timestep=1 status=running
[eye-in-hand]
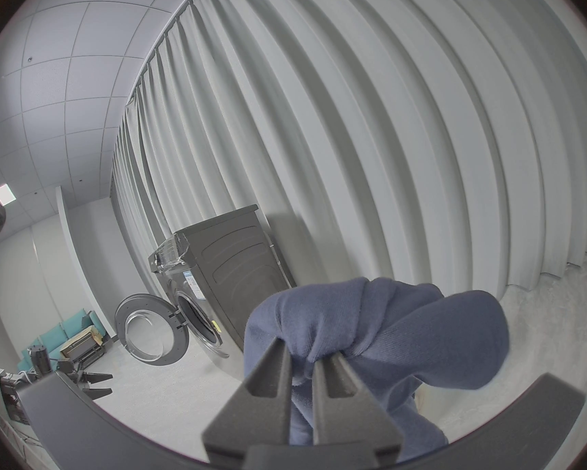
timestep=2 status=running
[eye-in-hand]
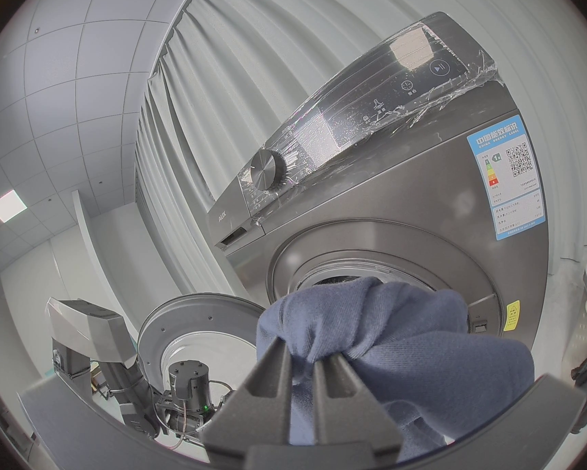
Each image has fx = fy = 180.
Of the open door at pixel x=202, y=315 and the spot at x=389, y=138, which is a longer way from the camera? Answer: The open door at pixel x=202, y=315
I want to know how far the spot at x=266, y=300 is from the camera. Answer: Approximately 44 centimeters
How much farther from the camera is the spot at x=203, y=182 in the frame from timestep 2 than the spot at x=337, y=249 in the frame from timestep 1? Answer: 36 centimeters
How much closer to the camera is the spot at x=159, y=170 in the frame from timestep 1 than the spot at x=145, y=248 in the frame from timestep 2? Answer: 189 centimeters
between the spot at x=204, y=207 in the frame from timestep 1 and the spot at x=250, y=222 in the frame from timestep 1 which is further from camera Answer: The spot at x=204, y=207 in the frame from timestep 1
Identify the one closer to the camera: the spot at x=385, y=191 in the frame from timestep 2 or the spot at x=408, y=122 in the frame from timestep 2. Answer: The spot at x=408, y=122 in the frame from timestep 2
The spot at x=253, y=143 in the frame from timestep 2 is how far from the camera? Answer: Approximately 92 centimeters
